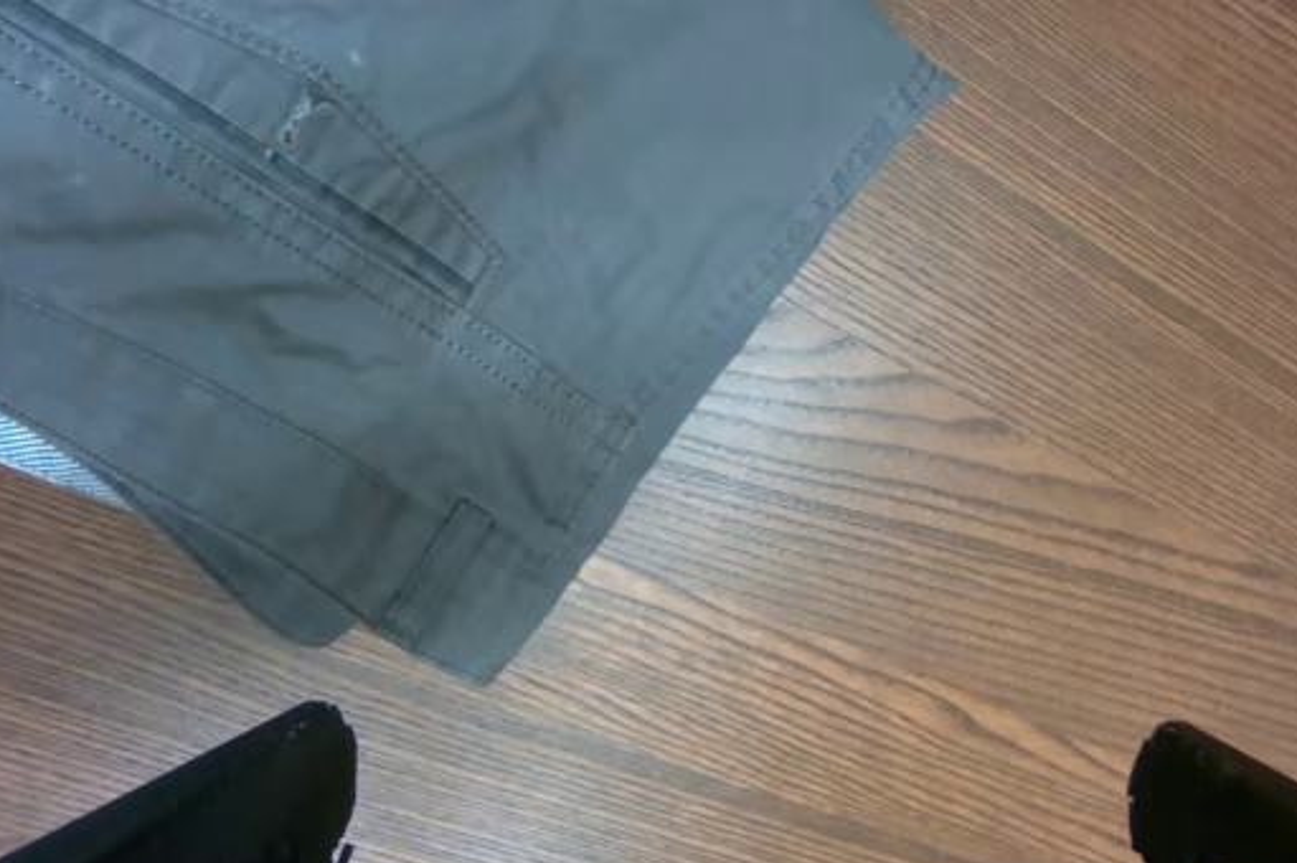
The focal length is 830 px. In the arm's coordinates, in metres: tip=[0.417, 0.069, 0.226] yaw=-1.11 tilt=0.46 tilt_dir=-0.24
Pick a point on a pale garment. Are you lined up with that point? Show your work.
Pale garment: pixel (26, 437)
Where the gripper would land: (578, 509)
Offset right in the image ≈ -0.156 m
Offset up in the image ≈ 0.023 m
Image right, in the arm's axes = (cos(yaw), sin(yaw)) = (cos(-1.11), sin(-1.11)) = (0.445, -0.896)
Image up, in the arm's axes = (-sin(yaw), cos(yaw)) = (0.896, 0.445)
Move = offset right · image right + offset up · image up = -0.156 · (0.445, -0.896) + 0.023 · (0.896, 0.445) = (-0.049, 0.150) m
New position = tip + move = (0.417, 0.069) + (-0.049, 0.150) = (0.368, 0.219) m
Distance to move = √((-0.049)² + 0.150²) = 0.158 m
Lined up (within 0.02 m)? 0.158 ≥ 0.02, so no
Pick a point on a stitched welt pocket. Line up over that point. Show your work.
Stitched welt pocket: pixel (404, 229)
Where the gripper would land: (578, 509)
Offset right in the image ≈ -0.047 m
Offset up in the image ≈ 0.083 m
Image right, in the arm's axes = (cos(yaw), sin(yaw)) = (cos(-1.11), sin(-1.11)) = (0.445, -0.896)
Image up, in the arm's axes = (-sin(yaw), cos(yaw)) = (0.896, 0.445)
Move = offset right · image right + offset up · image up = -0.047 · (0.445, -0.896) + 0.083 · (0.896, 0.445) = (0.053, 0.079) m
New position = tip + move = (0.417, 0.069) + (0.053, 0.079) = (0.470, 0.148) m
Distance to move = √(0.053² + 0.079²) = 0.095 m
Already lined up (within 0.02 m)? 0.095 ≥ 0.02, so no
